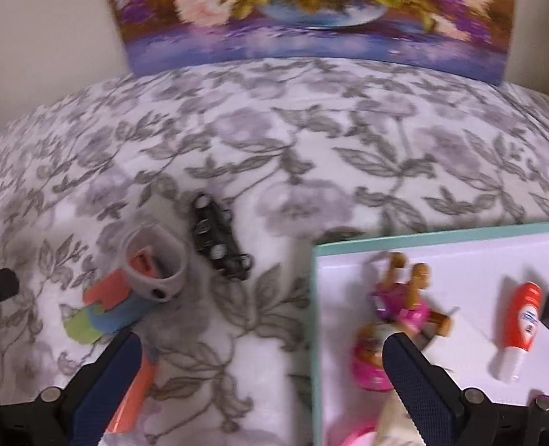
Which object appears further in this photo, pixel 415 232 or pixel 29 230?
pixel 29 230

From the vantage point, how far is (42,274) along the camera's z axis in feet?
0.752

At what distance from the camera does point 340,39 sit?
1.096 feet

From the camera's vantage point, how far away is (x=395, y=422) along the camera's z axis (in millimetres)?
106

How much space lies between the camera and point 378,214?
222 mm

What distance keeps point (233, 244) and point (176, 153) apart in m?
0.139

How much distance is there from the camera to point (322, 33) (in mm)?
332

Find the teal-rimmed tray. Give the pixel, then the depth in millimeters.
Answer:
[318,340], 152 millimeters

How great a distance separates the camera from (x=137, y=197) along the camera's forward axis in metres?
0.262

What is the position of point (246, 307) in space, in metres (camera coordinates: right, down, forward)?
(-0.019, 0.059, 0.194)

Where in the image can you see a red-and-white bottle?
(519, 331)

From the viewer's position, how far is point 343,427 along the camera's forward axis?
142 mm

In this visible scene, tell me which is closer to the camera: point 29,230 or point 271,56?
point 29,230

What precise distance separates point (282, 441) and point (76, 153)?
1.346 feet

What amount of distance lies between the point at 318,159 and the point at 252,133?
0.236 ft

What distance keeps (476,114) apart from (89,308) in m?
0.450

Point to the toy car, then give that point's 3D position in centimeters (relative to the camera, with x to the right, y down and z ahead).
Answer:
(217, 237), at (-3.8, 0.9, 19.0)

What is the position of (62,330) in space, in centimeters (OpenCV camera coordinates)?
(-19.0, 9.2, 19.6)

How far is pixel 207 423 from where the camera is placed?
6.04 inches

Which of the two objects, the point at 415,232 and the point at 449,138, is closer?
the point at 415,232
